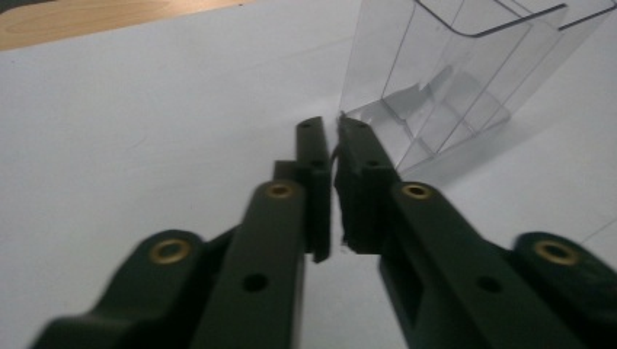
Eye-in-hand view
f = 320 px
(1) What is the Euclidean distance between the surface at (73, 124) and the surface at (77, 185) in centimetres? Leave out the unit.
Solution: 4.8
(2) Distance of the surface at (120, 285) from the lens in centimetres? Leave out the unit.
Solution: 5.4
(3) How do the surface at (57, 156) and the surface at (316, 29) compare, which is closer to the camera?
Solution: surface at (57, 156)
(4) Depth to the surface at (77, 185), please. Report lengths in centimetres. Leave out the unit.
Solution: 17.5
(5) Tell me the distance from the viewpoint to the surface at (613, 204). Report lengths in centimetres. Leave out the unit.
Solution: 19.9
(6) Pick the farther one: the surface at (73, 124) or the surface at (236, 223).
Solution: surface at (73, 124)
